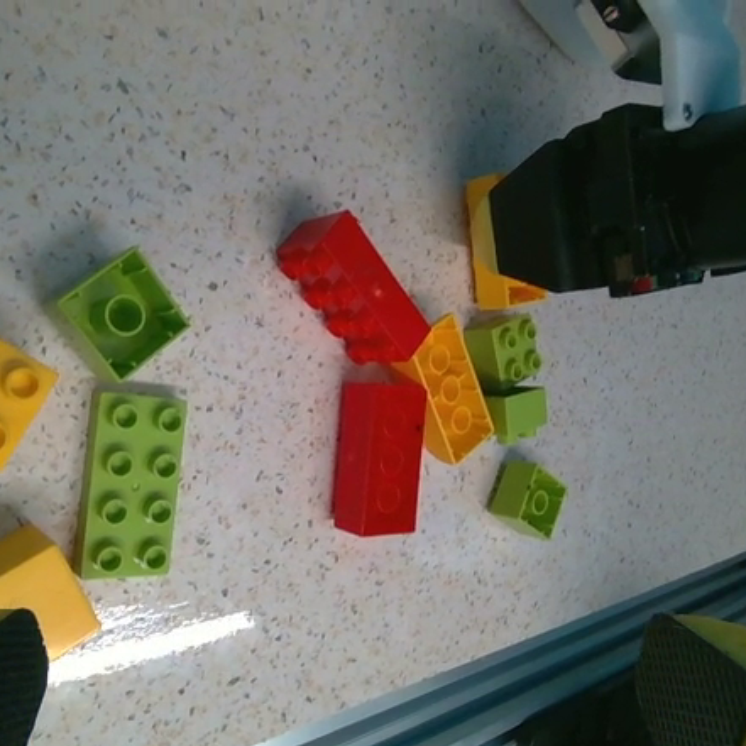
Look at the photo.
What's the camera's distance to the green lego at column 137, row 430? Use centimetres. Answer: around 22.6cm
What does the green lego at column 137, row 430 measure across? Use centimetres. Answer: around 3.2cm
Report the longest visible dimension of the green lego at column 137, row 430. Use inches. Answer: around 2.5in
